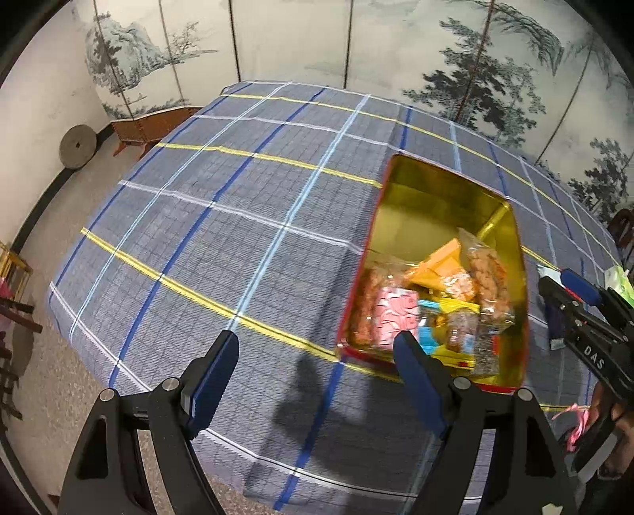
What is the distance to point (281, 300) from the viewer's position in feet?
0.730

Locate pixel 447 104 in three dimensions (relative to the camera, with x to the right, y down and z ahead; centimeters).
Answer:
(52.8, -65.9, 70.5)

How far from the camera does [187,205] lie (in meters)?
0.278

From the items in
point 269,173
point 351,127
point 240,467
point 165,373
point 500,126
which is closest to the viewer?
point 240,467

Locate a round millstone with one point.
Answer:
(77, 147)

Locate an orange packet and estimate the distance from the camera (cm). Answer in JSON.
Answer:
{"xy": [440, 266], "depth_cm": 21.0}

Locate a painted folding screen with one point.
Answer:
(357,40)

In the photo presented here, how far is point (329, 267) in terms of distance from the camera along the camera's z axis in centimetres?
23.9

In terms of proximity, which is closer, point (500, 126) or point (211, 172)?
point (211, 172)

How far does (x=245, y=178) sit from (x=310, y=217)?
11.3 centimetres

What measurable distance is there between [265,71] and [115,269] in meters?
1.069

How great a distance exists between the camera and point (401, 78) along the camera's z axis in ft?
2.317

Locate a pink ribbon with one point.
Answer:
(580, 424)

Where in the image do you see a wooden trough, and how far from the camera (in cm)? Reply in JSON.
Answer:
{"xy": [151, 127], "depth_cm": 121.3}

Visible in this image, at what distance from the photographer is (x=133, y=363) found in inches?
7.16

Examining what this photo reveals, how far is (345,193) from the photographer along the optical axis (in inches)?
11.43

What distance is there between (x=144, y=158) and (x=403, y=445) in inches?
22.28

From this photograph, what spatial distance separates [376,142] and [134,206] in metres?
0.392

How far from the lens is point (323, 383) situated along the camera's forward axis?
0.188 m

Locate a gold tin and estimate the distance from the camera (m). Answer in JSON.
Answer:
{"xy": [428, 190], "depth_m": 0.287}

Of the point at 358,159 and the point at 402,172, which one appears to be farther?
the point at 358,159

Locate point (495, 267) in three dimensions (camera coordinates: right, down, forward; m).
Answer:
(0.168, -0.001, 0.185)

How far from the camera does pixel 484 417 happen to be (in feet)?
0.171
